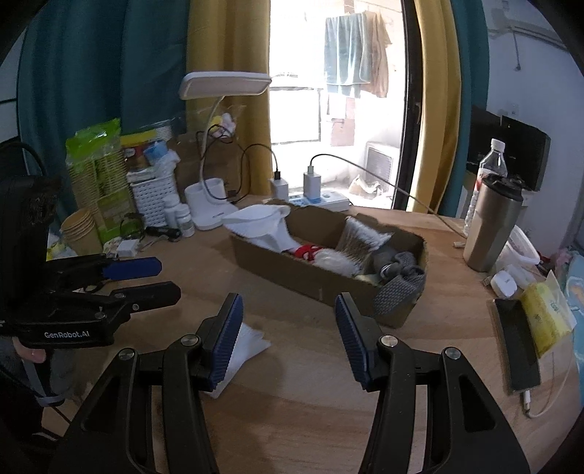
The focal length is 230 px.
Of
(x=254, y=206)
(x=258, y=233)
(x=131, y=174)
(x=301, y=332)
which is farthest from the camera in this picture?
(x=131, y=174)

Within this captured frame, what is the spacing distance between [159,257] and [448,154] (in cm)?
113.1

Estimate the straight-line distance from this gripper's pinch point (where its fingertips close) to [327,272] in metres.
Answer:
0.117

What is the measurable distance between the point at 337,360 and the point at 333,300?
0.252 ft

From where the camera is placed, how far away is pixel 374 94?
1297 millimetres

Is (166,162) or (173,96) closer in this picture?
(166,162)

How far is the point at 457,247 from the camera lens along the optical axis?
0.359m

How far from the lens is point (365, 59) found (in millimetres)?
1127

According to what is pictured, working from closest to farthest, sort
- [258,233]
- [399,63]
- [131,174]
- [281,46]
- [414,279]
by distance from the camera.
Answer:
[414,279] → [258,233] → [131,174] → [399,63] → [281,46]

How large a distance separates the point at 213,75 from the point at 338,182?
7.347 feet

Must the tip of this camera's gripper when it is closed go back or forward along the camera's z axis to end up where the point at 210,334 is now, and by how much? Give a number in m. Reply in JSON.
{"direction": "back", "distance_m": 0.047}

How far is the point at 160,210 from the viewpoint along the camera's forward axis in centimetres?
43.1

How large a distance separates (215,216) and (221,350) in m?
0.415

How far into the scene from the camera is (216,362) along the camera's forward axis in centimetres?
7.1

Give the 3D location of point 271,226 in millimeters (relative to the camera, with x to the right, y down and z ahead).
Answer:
(-22, -17, 305)

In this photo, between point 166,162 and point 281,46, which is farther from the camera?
point 281,46

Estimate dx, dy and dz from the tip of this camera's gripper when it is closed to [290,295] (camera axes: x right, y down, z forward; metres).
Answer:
(0.002, 0.041, 0.169)

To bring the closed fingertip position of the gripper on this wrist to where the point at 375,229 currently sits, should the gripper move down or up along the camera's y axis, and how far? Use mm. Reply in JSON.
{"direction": "up", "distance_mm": 49}

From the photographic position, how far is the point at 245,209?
1.067ft

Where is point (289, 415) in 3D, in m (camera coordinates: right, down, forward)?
(0.001, 0.169, 0.165)

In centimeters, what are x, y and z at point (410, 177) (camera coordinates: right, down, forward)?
(71.0, -35.4, 113.3)

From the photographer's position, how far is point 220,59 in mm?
448

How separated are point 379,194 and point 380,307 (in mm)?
2120

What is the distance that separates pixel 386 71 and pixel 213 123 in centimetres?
143.8

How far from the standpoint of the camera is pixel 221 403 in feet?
0.572

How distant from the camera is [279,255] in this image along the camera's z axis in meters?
0.266

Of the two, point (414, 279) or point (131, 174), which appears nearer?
point (414, 279)
